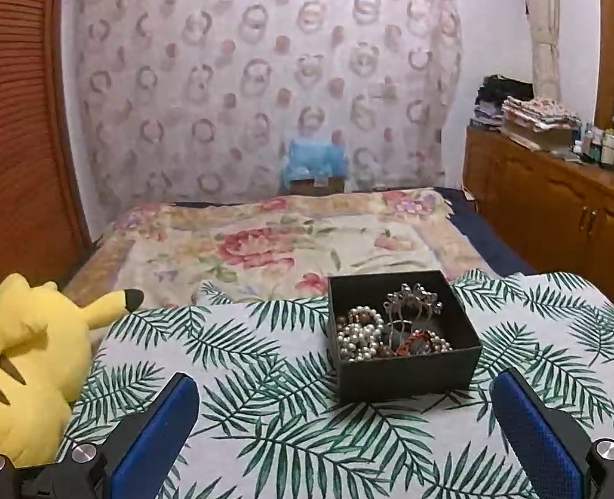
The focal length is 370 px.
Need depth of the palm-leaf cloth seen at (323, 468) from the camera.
254 millimetres
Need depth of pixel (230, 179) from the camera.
2151 millimetres
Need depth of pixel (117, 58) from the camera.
1728 millimetres
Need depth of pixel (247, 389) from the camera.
331 millimetres
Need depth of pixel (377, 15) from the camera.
1780 millimetres
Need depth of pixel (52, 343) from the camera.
540 millimetres
